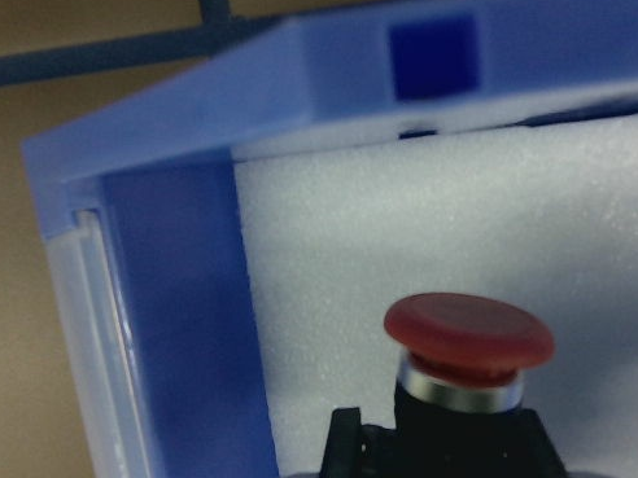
### What's the distance to the red button from the camera position?
About 13.7 cm.

### Along its longest axis, how long is the red button?
About 4.0 cm.

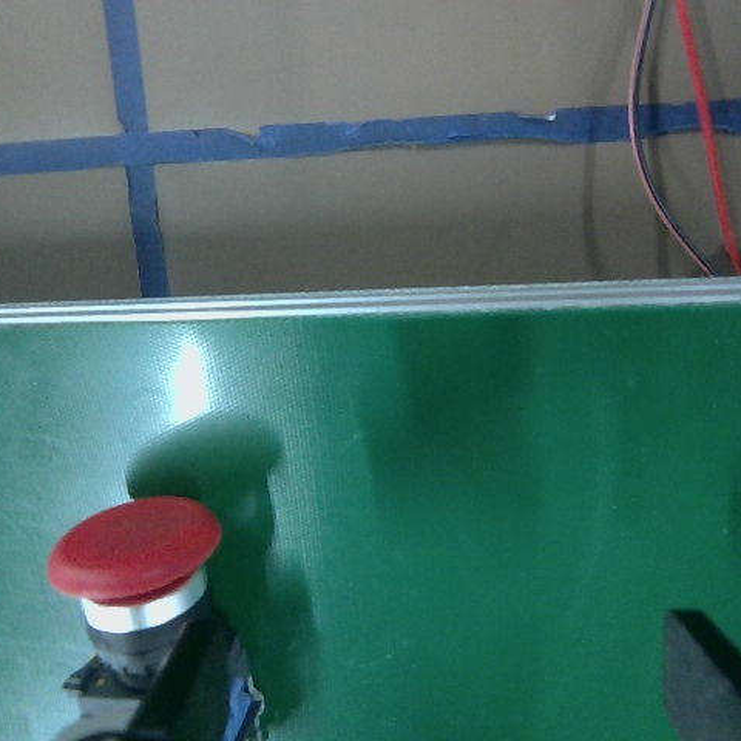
### What's the distance to the red button from the camera position?
About 16.7 cm.

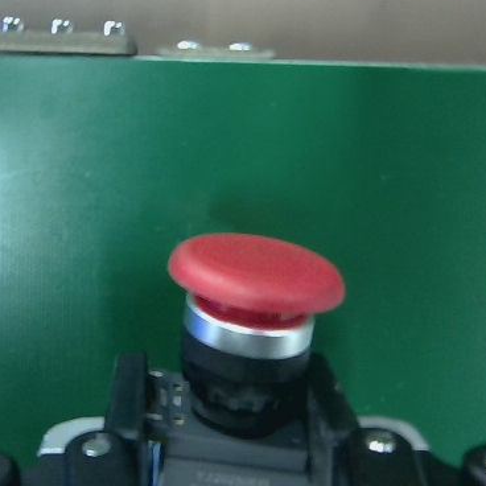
### What's the distance to the red button from the camera position?
About 12.9 cm.

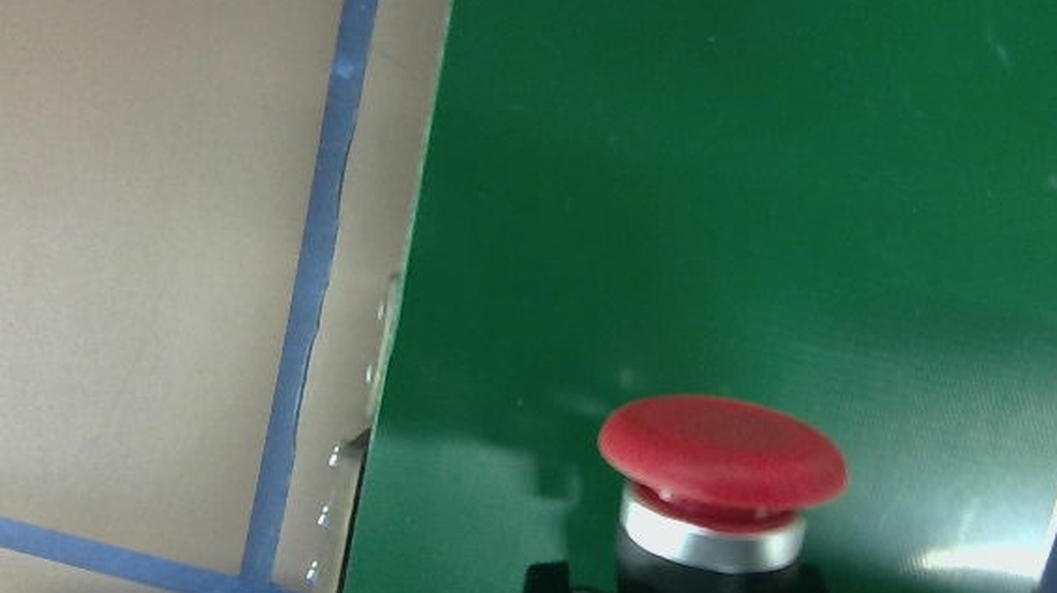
### What's the distance to the red button from the camera position?
About 13.4 cm.

